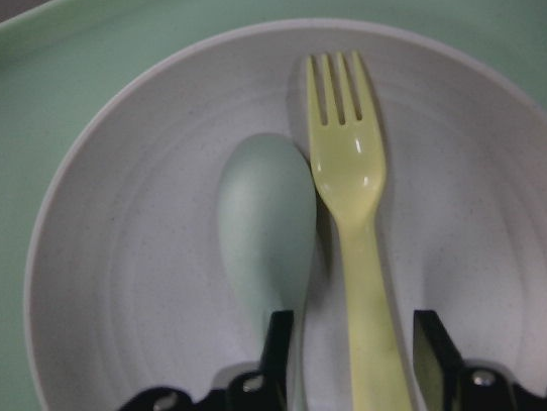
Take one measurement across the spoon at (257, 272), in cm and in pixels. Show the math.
Real span: about 3.0 cm
Endpoints: (226, 272), (309, 272)
Span in pixels = 309 - 226 = 83 px
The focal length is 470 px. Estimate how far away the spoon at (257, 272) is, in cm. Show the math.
Distance from the camera = focal length * real span / span in pixels = 470 * 3.0 / 83 = 17.0 cm
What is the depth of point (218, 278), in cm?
17.7
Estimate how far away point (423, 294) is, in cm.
16.9
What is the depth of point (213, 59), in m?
0.152
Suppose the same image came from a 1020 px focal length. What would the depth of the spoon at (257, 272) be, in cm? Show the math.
Distance from the camera = focal length * real span / span in pixels = 1020 * 3.0 / 83 = 36.9 cm
